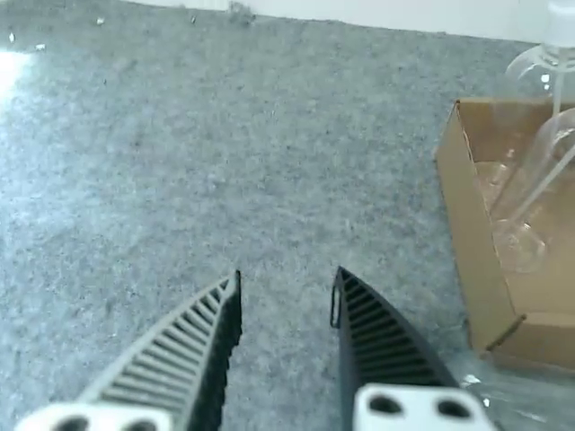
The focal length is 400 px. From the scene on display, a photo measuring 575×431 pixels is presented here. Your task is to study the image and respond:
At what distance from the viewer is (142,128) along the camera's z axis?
11.98 inches

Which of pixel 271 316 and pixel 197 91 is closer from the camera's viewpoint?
pixel 271 316

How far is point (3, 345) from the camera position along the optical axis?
22.1 centimetres

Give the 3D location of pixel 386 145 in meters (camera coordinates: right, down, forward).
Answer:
(0.072, -0.053, 0.289)

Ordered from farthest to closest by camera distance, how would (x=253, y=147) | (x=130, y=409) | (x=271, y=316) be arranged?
(x=253, y=147)
(x=271, y=316)
(x=130, y=409)

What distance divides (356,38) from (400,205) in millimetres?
178

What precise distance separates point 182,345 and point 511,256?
209 mm

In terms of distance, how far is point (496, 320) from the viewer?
188mm

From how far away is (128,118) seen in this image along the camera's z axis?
0.312 meters

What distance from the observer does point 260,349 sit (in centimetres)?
21.0

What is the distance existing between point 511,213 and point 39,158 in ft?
1.048

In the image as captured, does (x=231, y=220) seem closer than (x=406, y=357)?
No

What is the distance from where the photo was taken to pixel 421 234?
247 mm

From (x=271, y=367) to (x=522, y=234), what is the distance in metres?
0.164

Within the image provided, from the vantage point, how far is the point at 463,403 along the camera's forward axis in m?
0.075

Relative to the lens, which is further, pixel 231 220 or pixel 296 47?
pixel 296 47

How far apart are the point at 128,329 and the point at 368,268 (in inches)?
5.44

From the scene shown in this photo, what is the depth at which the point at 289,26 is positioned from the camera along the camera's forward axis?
361 mm

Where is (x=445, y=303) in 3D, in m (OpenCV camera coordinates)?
(0.086, 0.046, 0.220)

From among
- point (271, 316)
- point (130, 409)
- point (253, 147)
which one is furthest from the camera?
point (253, 147)

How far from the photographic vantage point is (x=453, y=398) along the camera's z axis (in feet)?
0.249

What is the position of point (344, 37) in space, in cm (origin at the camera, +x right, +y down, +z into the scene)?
(5.1, -15.9, 35.5)

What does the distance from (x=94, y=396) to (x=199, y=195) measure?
194mm
